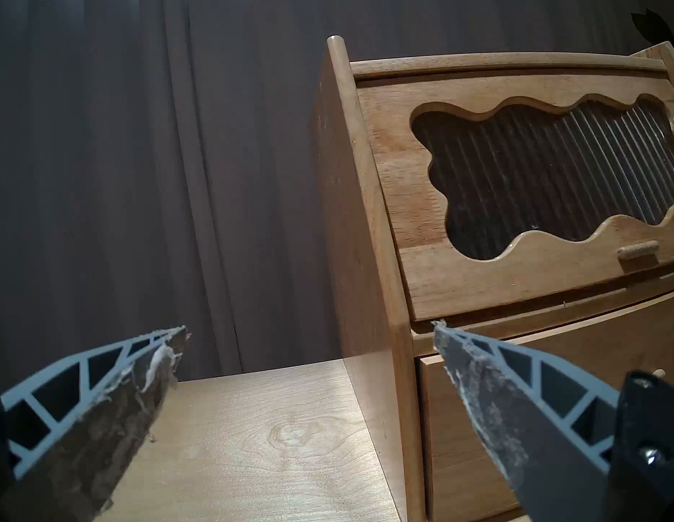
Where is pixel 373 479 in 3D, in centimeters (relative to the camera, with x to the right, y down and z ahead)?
(3.6, 20.8, 32.8)

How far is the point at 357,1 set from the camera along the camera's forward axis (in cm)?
106.7

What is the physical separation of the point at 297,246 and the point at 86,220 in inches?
25.11

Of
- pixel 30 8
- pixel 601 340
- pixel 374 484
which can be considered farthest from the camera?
pixel 30 8

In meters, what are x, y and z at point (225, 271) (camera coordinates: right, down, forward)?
(-0.325, 0.033, 1.015)

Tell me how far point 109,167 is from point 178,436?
2.839 feet

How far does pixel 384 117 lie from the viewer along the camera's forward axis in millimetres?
263

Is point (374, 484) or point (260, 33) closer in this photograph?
point (374, 484)

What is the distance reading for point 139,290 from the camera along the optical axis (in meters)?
0.98

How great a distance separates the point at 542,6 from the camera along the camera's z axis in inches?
45.99

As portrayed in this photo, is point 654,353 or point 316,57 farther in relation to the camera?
point 316,57

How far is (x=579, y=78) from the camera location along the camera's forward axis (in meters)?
0.29

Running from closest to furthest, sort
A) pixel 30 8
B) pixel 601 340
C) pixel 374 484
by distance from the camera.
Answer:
pixel 601 340
pixel 374 484
pixel 30 8

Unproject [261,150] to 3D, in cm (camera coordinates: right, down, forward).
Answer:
(-22.6, -32.9, 102.3)

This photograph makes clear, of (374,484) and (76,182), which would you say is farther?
(76,182)

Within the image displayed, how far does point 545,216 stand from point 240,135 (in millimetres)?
937

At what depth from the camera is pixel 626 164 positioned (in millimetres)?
285

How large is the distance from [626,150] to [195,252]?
994mm

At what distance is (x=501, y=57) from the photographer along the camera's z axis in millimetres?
287

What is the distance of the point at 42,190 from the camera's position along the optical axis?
924 mm

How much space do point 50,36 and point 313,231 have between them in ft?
3.58

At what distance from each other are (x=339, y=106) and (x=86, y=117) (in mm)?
1069

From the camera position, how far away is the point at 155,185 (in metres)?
0.98
